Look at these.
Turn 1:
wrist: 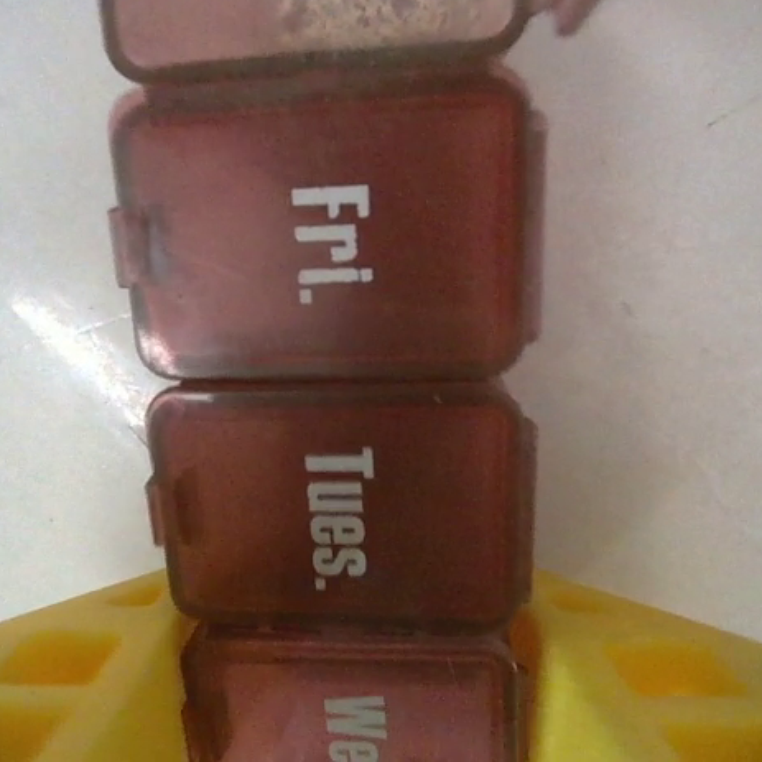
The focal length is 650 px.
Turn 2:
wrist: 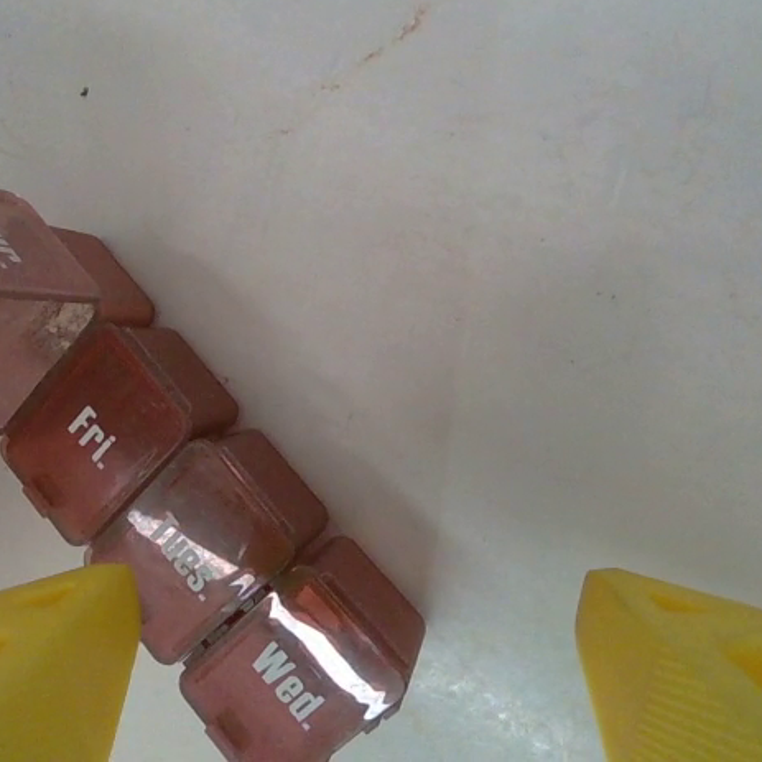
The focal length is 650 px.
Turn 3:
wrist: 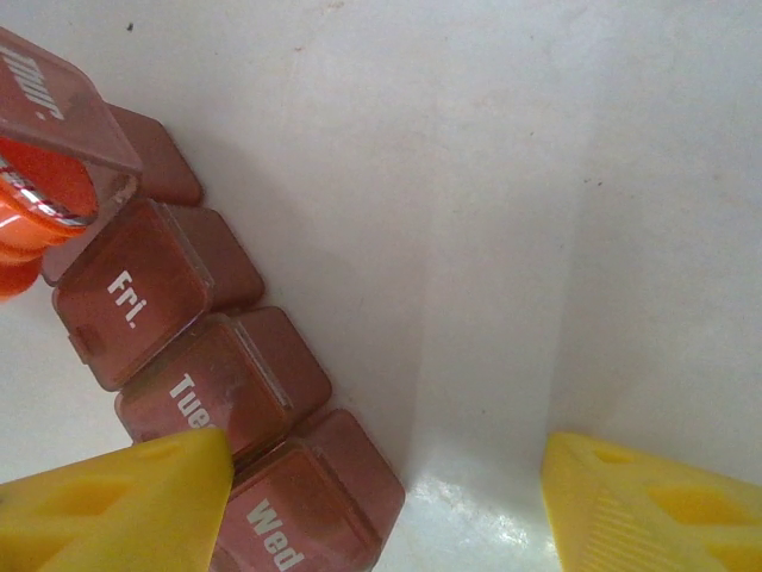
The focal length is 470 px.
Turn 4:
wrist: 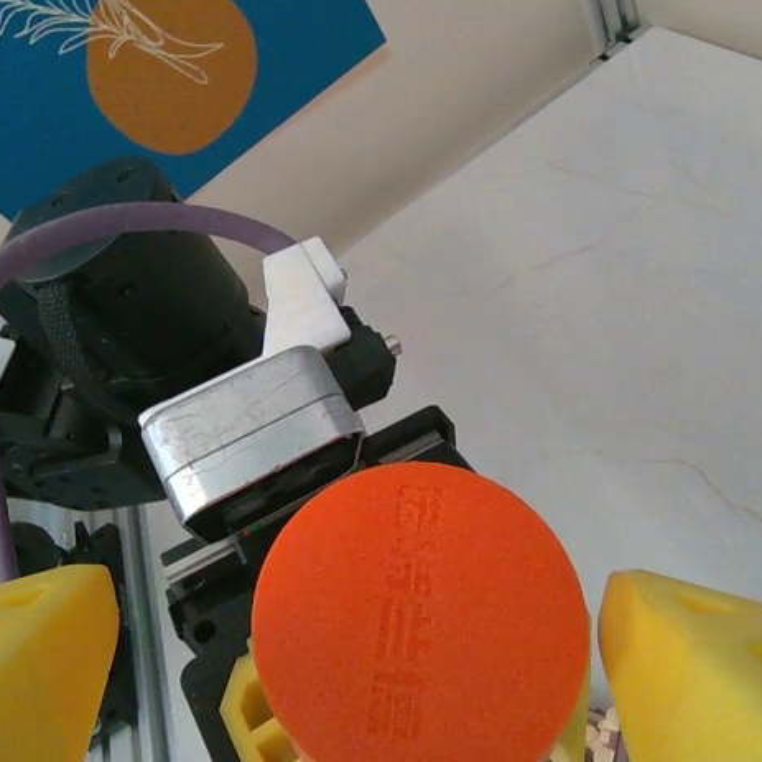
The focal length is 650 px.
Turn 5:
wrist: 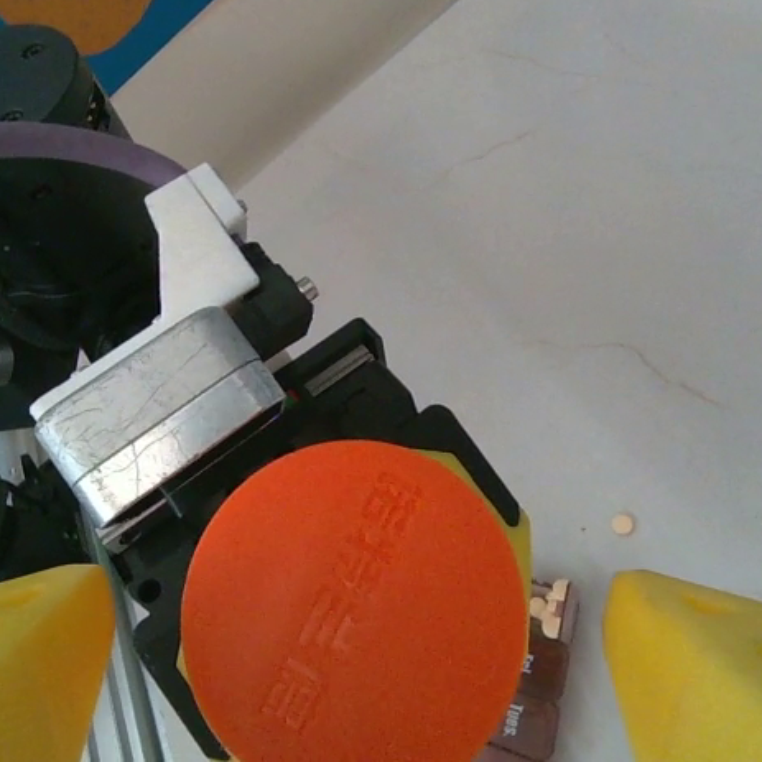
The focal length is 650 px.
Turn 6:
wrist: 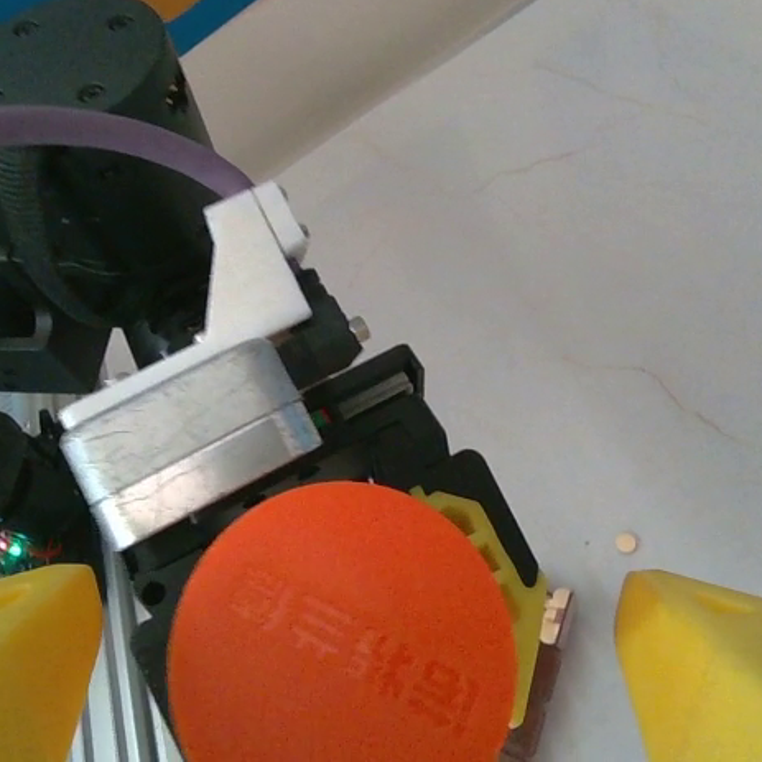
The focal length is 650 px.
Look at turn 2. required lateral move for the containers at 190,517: left
